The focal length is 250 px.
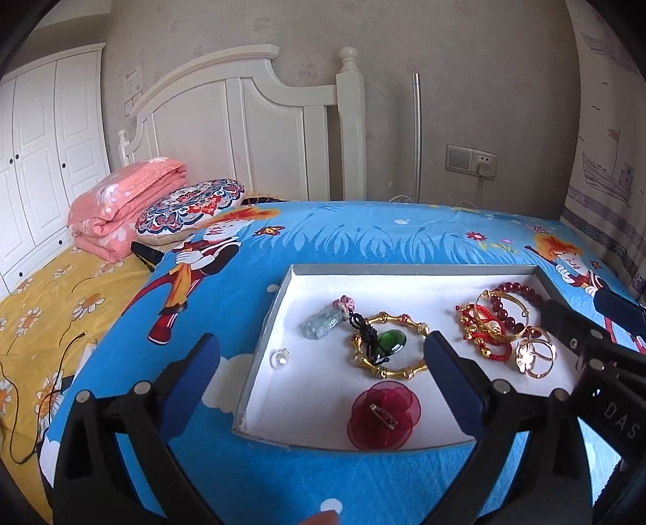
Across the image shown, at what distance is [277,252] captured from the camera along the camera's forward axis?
0.327 m

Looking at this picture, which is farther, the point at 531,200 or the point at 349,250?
the point at 531,200

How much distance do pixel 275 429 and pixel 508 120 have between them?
905mm

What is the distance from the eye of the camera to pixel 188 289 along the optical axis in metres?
0.270

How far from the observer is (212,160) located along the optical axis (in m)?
0.923

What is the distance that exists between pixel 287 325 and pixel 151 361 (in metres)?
0.139

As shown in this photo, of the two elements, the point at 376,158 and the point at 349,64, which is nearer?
the point at 349,64

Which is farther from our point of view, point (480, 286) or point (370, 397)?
point (480, 286)

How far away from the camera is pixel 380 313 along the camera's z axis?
209mm

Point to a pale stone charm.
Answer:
[323, 322]

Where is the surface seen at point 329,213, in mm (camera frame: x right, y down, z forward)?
(12, -89, 414)

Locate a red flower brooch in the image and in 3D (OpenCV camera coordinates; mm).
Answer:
(383, 416), at (35, 86, 121)

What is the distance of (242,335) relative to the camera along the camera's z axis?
0.692ft

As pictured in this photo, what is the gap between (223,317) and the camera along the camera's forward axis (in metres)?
0.231

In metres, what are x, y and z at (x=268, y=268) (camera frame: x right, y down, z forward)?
(-0.064, 0.003, 0.297)

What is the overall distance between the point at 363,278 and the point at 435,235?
0.176m

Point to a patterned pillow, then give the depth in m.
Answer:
(190, 209), 0.577 m

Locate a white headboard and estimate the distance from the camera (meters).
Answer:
(242, 121), 0.784 meters

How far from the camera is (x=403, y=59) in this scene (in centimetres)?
53.6

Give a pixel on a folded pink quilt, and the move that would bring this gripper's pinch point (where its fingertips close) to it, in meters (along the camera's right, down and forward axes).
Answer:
[121,201], offset (-0.753, -0.276, 0.559)

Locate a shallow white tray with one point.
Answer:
(265, 336)

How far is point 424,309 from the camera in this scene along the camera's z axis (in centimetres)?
21.4

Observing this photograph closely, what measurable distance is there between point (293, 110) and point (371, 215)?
553mm
